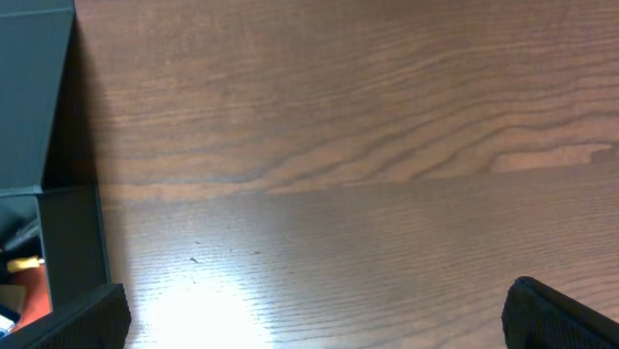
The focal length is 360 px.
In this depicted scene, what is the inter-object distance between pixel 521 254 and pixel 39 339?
0.403 m

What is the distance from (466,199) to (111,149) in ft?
1.144

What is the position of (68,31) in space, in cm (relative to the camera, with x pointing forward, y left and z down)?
(32.1, 22.2, -13.2)

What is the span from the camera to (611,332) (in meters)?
0.066

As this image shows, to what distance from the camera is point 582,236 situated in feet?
1.206

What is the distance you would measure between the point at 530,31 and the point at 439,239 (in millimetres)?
219

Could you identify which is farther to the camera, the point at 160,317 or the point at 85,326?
the point at 160,317

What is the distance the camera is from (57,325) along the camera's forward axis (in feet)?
0.222

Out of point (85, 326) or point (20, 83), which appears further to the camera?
point (20, 83)

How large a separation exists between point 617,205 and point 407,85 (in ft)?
0.801

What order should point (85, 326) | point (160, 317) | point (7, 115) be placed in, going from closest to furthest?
point (85, 326), point (7, 115), point (160, 317)

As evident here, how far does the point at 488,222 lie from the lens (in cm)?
36.1

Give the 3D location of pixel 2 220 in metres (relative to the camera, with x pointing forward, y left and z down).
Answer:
(0.330, 0.297, 0.044)

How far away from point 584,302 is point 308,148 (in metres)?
0.321

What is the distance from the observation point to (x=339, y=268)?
35.5 cm

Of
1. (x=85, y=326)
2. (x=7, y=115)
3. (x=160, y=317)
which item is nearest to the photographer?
(x=85, y=326)

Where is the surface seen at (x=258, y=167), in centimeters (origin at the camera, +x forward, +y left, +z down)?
(34.5, 4.9, -0.7)

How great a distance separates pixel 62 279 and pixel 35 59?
195mm

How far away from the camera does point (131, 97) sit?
33.5 cm

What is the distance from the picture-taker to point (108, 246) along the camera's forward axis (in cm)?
34.0

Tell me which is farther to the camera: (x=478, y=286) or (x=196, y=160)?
(x=478, y=286)

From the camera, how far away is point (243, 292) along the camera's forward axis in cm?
35.0

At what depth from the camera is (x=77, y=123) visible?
0.333 m
